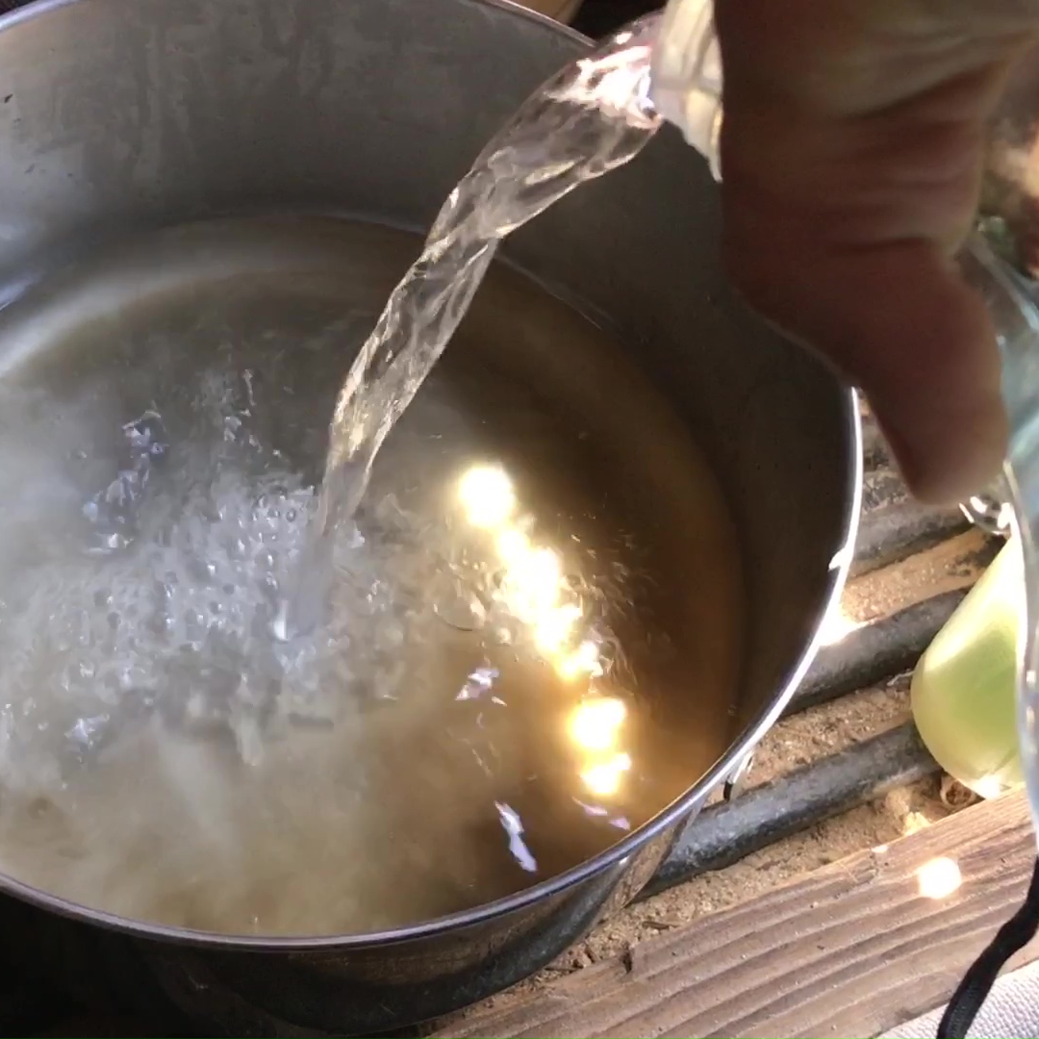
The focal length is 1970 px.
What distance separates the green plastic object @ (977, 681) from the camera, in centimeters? 44.5 centimeters
